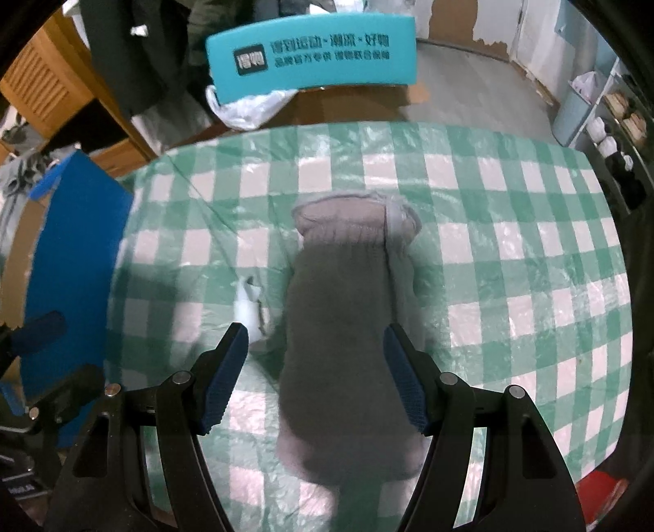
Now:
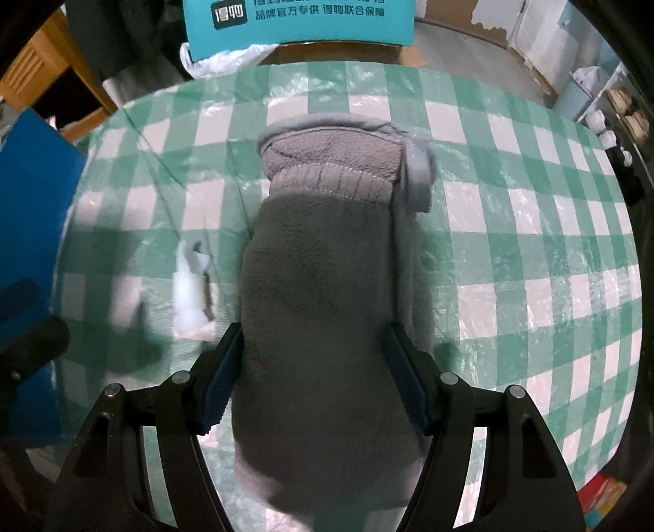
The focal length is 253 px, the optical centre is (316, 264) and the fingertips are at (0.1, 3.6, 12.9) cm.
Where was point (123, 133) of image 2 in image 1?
[171, 179]
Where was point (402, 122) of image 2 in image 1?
[405, 175]
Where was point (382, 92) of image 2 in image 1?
[389, 150]
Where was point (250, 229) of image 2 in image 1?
[291, 267]
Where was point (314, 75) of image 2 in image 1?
[334, 136]
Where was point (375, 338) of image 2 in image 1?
[379, 347]
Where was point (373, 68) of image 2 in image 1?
[381, 128]
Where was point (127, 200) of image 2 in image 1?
[184, 240]
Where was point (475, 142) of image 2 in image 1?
[465, 185]
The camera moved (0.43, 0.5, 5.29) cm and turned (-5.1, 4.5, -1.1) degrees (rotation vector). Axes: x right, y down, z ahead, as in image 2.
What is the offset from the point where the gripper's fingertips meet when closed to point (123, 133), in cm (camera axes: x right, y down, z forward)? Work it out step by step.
Same point in image 1: (171, 179)
Lens distortion: too large to triangulate
Depth ≈ 15.7 cm
Right of the camera ≈ -17.8 cm
Down from the camera ≈ -12.1 cm
From the fingertips = (right, down, depth) - fingertips = (-17.8, -12.1, 15.7) - (0.1, 3.6, 12.9) = (-17.9, -15.7, 2.8) cm
Between the fingers? no
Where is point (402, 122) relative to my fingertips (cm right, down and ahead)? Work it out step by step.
Same point in image 1: (405, 175)
Lens distortion: too large to triangulate
Depth ≈ 15.2 cm
Right of the camera ≈ 6.1 cm
Down from the camera ≈ -10.2 cm
From the fingertips = (right, down, depth) - fingertips = (6.1, -10.2, 15.2) - (0.1, 3.6, 12.9) = (6.0, -13.8, 2.3) cm
Between the fingers? no
